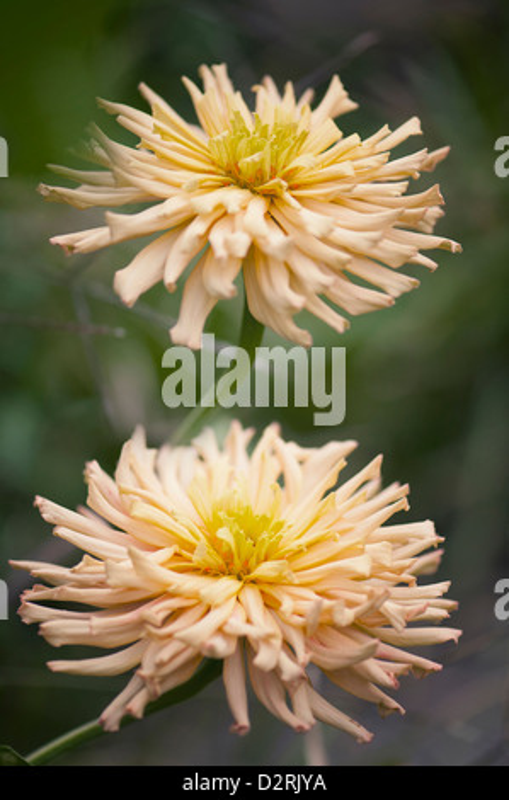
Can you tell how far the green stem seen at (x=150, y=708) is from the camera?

about 0.306 m

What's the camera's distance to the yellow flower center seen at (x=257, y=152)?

about 0.303 m

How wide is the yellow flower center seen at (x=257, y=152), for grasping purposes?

about 0.020 m

